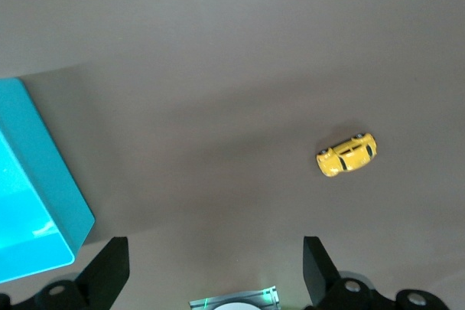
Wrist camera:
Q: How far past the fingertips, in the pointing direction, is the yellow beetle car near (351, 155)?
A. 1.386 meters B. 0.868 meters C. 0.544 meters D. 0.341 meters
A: D.
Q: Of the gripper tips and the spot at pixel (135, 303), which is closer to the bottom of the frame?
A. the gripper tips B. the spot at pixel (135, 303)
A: B.
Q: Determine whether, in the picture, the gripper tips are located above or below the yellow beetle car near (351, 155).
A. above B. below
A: B.
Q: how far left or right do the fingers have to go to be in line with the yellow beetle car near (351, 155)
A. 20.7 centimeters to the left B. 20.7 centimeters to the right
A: B.
